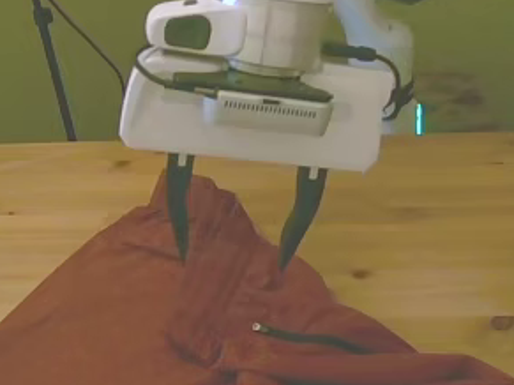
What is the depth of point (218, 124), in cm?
51.3
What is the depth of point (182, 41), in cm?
47.2
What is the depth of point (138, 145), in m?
0.511
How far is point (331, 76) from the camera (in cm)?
51.3
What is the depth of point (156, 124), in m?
0.506
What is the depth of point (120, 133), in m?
0.505
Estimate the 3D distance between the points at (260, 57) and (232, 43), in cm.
2.2
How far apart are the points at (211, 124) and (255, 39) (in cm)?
7.7
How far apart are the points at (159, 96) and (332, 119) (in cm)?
13.2
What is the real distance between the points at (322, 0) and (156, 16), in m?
0.120
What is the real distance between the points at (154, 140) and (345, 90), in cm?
14.8
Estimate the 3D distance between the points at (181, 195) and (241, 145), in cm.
6.3
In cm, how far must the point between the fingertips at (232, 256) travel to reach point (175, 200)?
7.5
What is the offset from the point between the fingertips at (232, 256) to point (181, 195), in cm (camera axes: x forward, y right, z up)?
-4.1, -3.8, 5.3
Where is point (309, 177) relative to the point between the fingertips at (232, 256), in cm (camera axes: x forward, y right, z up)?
-3.0, 6.4, 6.7
